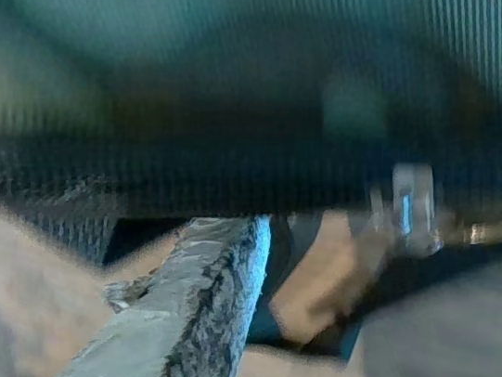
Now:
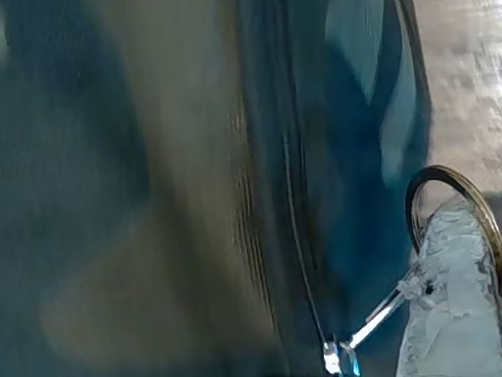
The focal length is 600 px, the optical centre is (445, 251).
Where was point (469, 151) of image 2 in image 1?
out of view
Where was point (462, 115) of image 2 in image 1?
out of view
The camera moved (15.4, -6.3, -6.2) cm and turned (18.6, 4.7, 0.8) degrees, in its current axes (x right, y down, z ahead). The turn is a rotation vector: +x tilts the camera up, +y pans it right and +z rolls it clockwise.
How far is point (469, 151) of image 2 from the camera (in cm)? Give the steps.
Same point in image 1: out of view, so can't triangulate
Depth ≈ 26.4 cm
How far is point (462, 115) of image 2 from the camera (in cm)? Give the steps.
Same point in image 1: out of view, so can't triangulate
Depth ≈ 26.1 cm
